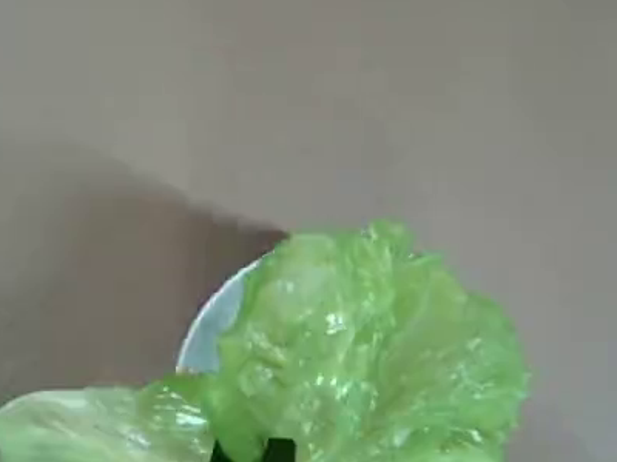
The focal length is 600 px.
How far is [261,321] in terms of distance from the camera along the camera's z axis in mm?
155

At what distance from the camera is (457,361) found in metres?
0.155

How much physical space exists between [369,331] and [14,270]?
6.10 inches

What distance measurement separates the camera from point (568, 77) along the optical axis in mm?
334

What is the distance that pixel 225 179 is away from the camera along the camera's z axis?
0.868ft

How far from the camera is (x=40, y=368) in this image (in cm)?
23.9

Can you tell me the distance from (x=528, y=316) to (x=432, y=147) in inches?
4.40

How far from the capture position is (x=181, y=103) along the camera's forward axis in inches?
10.08

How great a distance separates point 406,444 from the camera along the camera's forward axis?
14.7cm

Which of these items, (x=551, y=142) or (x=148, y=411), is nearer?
(x=148, y=411)

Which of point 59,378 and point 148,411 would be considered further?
point 59,378

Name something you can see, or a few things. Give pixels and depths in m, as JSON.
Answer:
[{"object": "lettuce", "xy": [364, 362], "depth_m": 0.152}]

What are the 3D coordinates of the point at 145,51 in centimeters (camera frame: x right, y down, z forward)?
(-6.7, -7.4, 25.0)

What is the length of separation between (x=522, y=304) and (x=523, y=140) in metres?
0.089

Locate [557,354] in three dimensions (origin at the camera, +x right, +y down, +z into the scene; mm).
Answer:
(143, 72, 344)

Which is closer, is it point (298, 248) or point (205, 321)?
point (298, 248)

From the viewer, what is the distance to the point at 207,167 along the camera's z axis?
0.858 feet

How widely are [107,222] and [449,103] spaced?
175 mm
